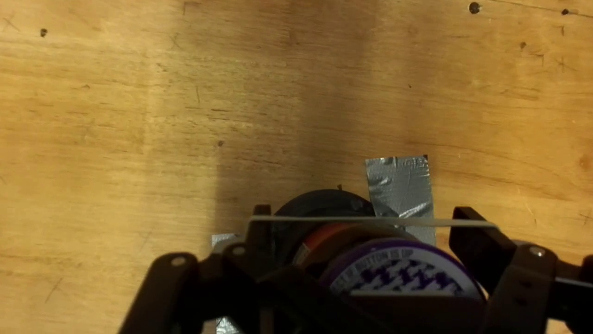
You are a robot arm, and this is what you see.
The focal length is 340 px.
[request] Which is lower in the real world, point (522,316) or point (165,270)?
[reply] Point (165,270) is lower.
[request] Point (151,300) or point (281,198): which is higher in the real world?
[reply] It's point (151,300).
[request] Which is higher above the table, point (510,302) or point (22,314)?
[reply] It's point (510,302).
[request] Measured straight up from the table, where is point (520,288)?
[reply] Its height is 16.2 centimetres.
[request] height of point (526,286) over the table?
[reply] Its height is 16.1 centimetres.
